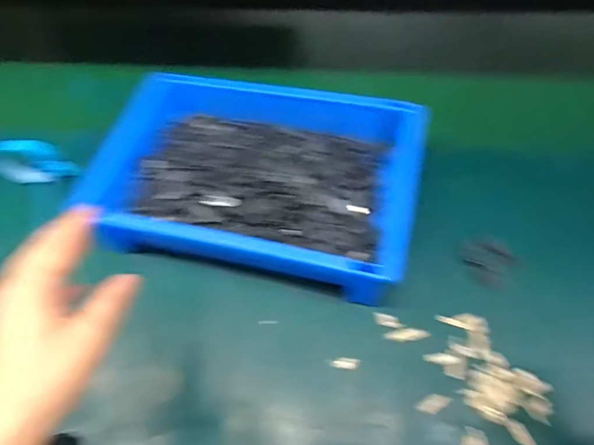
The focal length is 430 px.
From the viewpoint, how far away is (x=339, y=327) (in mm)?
397

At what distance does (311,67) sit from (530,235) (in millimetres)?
602

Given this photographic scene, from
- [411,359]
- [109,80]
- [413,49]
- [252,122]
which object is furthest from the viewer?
[413,49]

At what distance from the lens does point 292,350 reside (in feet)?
1.313

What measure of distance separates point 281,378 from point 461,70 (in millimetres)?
646

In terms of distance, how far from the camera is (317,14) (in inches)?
32.18

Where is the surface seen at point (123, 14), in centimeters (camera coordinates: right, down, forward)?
(-35.0, -42.1, 86.3)

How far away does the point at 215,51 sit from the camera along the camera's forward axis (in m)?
0.910

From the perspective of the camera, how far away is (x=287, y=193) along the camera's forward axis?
438 millimetres

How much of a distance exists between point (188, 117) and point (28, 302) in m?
0.333

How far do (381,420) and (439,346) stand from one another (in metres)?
0.082

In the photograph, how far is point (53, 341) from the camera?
0.226 metres

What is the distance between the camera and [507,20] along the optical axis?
658 millimetres

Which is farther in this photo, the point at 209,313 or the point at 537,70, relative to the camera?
the point at 537,70

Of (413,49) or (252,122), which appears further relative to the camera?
(413,49)

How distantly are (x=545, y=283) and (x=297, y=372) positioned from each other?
0.823 ft

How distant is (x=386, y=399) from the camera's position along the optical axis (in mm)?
373

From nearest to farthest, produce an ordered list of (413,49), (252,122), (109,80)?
(252,122)
(109,80)
(413,49)

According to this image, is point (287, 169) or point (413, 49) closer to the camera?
point (287, 169)

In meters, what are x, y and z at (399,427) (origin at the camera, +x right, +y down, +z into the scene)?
(0.087, 0.175, 0.363)

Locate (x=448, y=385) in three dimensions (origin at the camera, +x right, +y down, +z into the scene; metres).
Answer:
(0.130, 0.140, 0.367)

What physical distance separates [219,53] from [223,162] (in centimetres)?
53.8

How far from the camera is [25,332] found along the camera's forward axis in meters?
0.222
